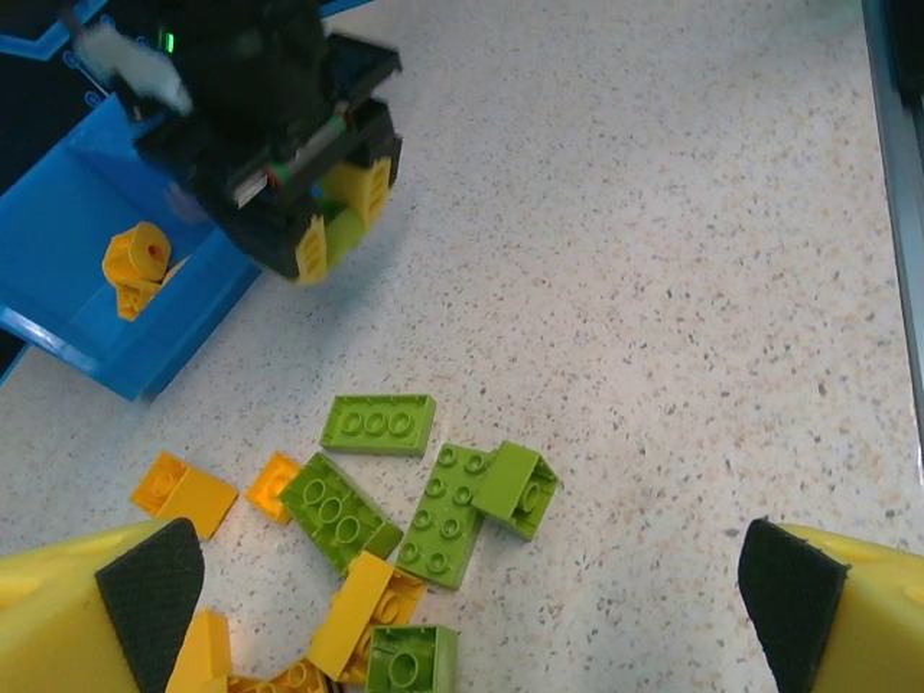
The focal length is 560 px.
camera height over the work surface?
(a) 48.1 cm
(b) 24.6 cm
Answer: b
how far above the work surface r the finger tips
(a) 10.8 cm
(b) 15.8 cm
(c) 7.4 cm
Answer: b
